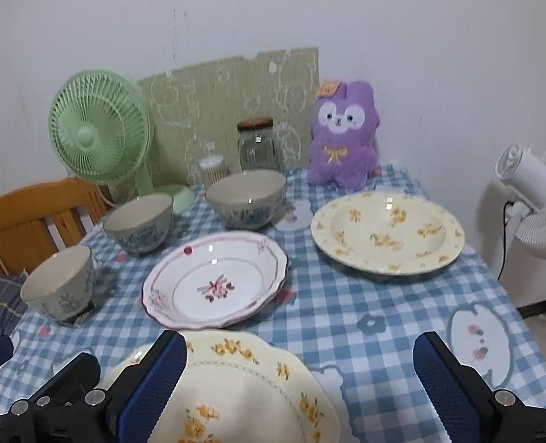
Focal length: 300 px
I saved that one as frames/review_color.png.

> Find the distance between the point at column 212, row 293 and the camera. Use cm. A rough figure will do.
35 centimeters
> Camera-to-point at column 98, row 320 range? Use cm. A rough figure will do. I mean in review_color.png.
34 centimeters
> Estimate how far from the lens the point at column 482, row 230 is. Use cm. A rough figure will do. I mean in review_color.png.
73 centimeters
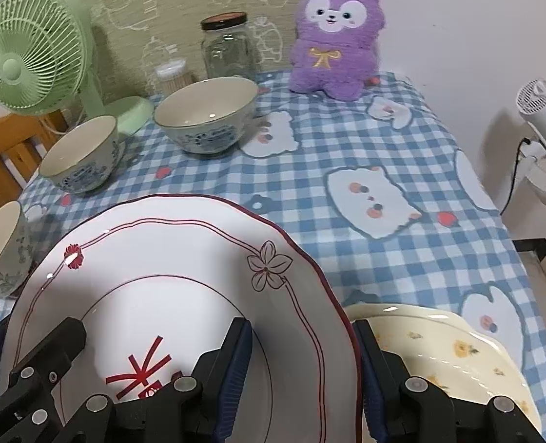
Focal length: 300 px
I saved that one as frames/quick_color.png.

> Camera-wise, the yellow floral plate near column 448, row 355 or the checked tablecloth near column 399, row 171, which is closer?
The yellow floral plate
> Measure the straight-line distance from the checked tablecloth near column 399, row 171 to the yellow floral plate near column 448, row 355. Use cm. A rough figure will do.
22 centimeters
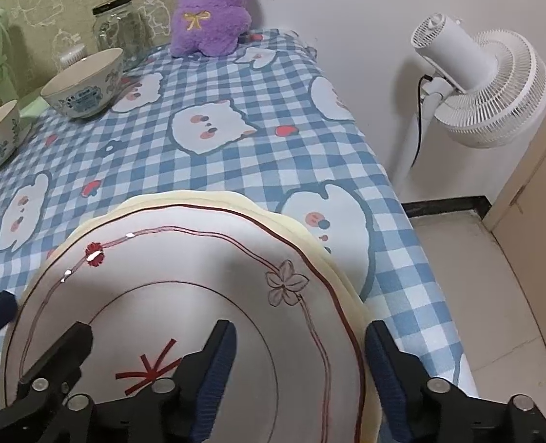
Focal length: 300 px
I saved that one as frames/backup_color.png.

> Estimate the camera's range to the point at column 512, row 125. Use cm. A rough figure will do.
38 centimeters
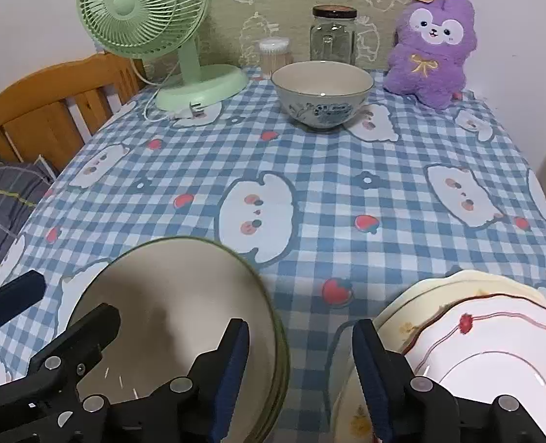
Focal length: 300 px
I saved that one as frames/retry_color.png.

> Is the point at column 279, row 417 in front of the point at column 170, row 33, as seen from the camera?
Yes
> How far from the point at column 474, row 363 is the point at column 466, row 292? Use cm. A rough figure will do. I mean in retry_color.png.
5 centimeters
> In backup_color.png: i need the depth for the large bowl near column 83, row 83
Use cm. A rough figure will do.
27 centimeters
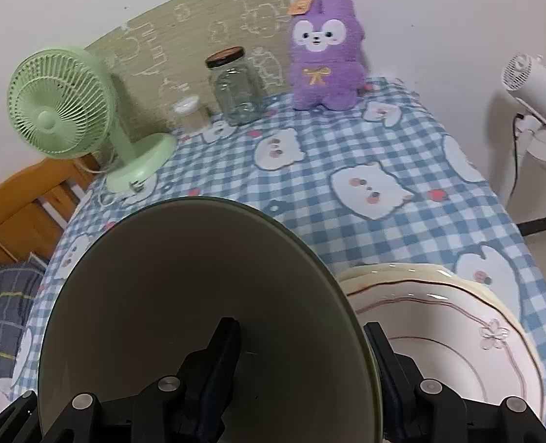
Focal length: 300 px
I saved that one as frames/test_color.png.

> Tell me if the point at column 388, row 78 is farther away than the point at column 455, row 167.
Yes
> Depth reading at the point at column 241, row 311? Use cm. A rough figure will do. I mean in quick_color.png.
13 centimeters
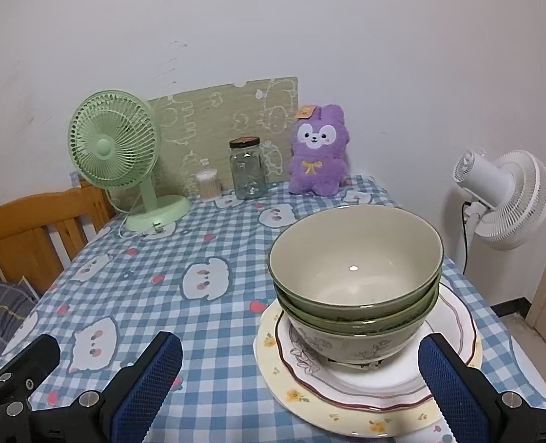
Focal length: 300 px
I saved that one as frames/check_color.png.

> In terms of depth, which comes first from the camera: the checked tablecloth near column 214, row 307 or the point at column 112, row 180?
The checked tablecloth near column 214, row 307
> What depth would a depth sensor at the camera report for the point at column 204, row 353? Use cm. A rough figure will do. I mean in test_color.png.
9 centimeters
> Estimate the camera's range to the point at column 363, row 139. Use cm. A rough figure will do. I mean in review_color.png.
53 centimeters
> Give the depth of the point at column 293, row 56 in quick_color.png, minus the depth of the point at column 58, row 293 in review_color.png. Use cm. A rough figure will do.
14 centimeters
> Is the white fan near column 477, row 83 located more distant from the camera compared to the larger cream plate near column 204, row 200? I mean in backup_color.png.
Yes
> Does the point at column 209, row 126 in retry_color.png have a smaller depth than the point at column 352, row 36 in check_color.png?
Yes
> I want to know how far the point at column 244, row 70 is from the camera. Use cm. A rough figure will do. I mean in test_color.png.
47 centimeters
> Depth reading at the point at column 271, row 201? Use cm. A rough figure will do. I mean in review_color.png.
42 centimeters
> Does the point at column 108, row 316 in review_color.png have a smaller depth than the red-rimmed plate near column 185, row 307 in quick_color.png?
No
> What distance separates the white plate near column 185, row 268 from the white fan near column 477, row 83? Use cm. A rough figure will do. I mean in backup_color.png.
57 centimeters
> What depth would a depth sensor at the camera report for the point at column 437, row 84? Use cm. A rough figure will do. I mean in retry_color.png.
39 centimeters
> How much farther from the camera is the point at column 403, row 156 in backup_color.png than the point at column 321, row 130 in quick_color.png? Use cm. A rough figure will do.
26 centimeters
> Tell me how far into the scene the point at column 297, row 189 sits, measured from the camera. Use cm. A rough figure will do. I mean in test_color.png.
37 centimeters
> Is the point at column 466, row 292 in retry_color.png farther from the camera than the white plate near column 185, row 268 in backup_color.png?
Yes
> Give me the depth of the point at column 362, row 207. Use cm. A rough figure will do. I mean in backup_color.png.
21 centimeters
